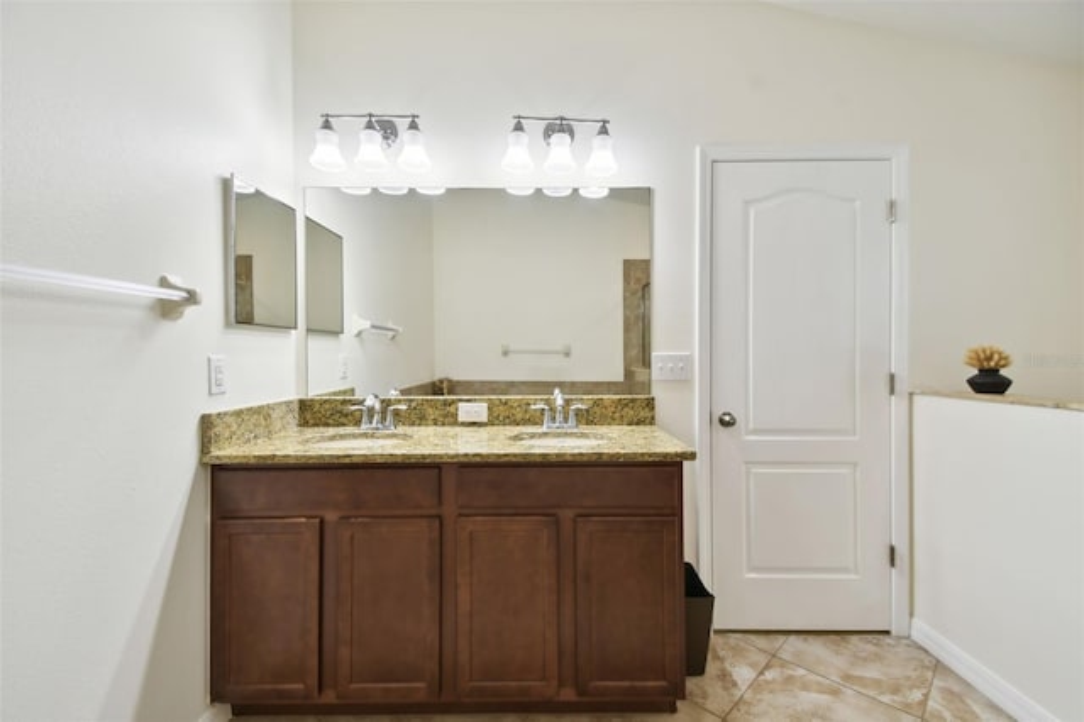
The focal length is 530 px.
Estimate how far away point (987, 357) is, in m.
1.969
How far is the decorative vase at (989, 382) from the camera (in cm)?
195.7
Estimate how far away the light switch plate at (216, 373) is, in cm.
165.6
